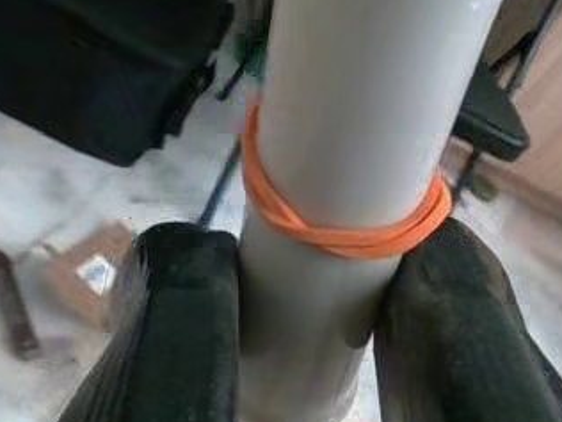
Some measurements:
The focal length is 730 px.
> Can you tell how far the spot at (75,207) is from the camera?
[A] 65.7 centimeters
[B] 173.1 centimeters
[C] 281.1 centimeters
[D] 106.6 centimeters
D
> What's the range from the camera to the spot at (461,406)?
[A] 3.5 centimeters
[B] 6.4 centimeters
B
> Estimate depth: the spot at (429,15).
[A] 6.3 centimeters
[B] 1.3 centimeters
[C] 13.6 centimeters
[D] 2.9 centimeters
A
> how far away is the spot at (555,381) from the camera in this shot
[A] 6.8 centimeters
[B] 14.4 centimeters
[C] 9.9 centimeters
A
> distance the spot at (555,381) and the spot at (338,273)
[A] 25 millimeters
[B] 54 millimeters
A
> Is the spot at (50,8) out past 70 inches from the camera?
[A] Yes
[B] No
B
